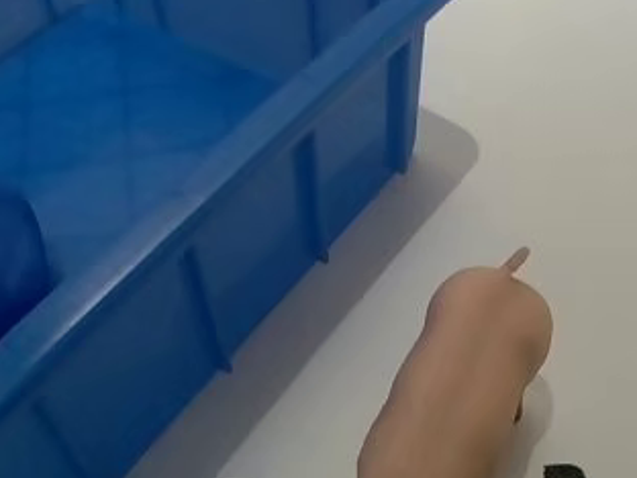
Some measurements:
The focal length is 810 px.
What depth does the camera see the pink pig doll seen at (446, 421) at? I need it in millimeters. about 162 mm
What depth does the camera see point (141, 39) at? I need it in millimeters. about 321 mm
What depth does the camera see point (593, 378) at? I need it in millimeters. about 219 mm
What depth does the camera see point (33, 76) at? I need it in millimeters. about 309 mm
